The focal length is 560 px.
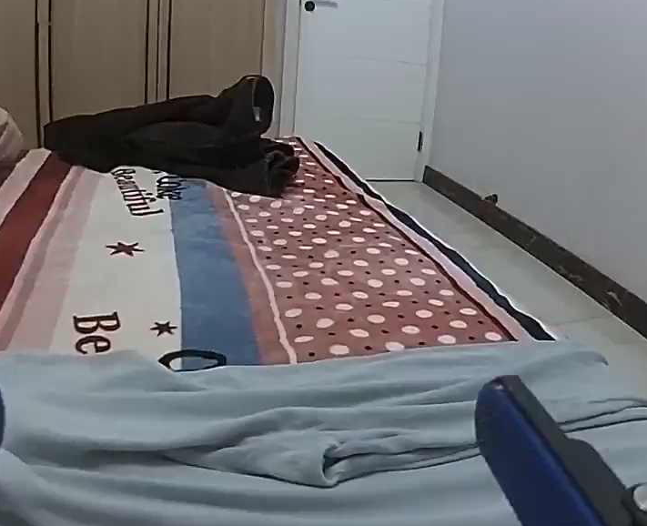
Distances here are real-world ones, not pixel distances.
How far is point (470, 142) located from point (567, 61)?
0.828m

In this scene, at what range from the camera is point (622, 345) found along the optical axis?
5.406ft

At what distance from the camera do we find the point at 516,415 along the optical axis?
10.4 cm

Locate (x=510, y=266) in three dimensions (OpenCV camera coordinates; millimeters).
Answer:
(762, 22, 2188)

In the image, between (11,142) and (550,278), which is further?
(550,278)

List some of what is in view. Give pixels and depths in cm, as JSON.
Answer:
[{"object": "dark garment", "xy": [190, 141], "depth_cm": 108.3}]

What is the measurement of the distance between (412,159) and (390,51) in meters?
0.649

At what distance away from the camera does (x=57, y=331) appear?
0.547 metres

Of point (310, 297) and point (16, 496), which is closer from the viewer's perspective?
point (16, 496)

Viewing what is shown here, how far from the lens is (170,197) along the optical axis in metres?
0.973

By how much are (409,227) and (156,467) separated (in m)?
0.660

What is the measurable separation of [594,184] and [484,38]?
100.9cm

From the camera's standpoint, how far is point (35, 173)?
1.051 m

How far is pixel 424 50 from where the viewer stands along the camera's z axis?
293.0 cm

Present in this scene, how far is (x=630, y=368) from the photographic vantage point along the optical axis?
1.516m

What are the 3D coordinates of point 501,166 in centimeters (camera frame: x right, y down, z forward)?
(86.0, -44.4, 254.5)

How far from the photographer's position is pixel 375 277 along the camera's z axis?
0.740 metres

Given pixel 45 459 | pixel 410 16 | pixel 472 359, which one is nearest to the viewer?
pixel 45 459
